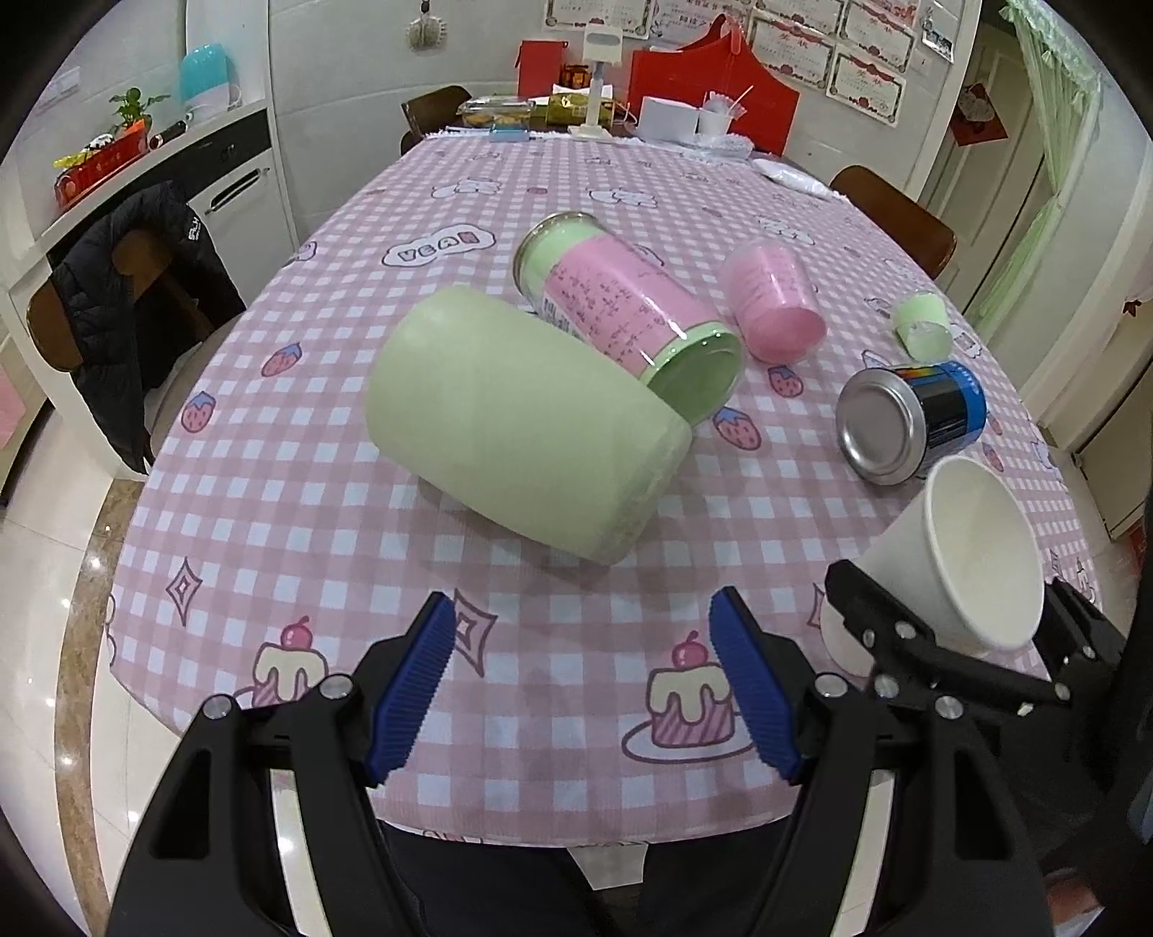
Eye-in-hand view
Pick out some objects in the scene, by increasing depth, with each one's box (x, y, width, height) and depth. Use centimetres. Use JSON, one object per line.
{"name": "light green cup", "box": [364, 286, 329, 279], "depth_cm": 13.4}
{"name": "blue black can", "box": [836, 361, 151, 125], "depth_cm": 18.8}
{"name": "pink green can", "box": [512, 212, 231, 213], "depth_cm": 19.7}
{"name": "pink cup", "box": [720, 240, 107, 125], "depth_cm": 24.0}
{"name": "light green cup", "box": [891, 293, 62, 71], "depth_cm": 28.9}
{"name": "brown chair", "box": [832, 165, 125, 113], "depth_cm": 58.7}
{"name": "white tissue box", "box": [638, 96, 61, 47], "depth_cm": 66.3}

